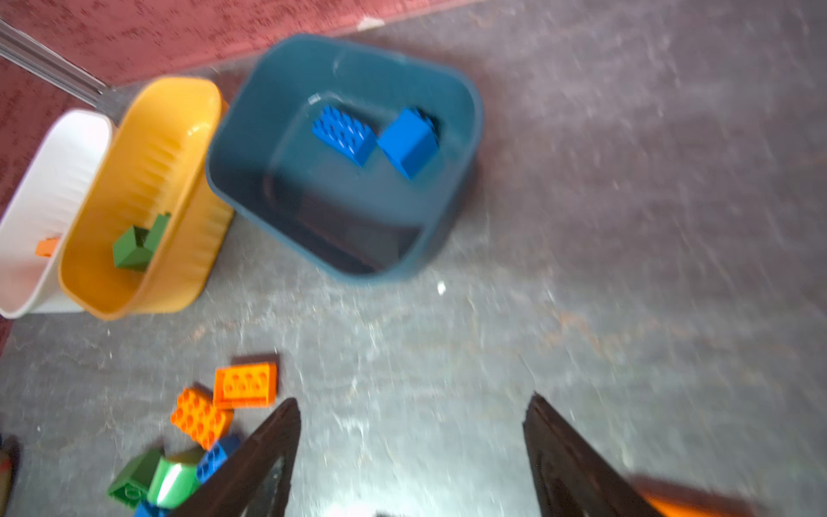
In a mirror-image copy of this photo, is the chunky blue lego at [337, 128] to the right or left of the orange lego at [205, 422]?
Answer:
left
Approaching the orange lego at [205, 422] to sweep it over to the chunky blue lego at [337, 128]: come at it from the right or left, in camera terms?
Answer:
left
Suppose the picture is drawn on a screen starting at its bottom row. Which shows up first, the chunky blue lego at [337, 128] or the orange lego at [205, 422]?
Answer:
the orange lego
